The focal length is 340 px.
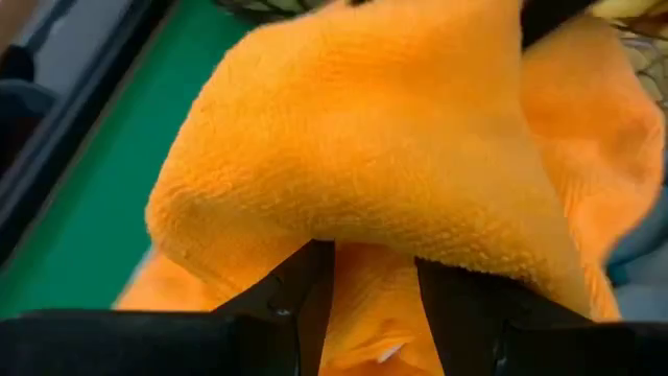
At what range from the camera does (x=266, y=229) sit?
88 mm

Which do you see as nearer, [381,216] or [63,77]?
[381,216]

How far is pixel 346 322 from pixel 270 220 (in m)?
0.043

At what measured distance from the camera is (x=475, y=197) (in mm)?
70

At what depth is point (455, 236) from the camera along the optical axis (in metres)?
0.070

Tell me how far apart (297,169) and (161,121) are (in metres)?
0.233

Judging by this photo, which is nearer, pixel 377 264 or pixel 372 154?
pixel 372 154

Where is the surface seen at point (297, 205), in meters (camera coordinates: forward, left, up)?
(0.077, 0.009, -0.003)

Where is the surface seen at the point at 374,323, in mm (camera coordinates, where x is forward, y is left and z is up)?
(106, -12, -41)

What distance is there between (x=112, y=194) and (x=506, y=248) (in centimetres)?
26.8

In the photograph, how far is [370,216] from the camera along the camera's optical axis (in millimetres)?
74

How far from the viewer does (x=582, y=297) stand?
0.234 ft

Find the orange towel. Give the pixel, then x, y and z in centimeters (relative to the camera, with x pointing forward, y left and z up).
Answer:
(364, 277), at (10.1, -0.8, -2.6)

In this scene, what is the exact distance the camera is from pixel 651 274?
0.527 ft

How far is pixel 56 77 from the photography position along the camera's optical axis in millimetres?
270

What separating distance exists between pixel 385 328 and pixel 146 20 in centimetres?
31.7

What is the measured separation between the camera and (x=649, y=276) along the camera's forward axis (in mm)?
161

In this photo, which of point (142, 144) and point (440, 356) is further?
point (142, 144)
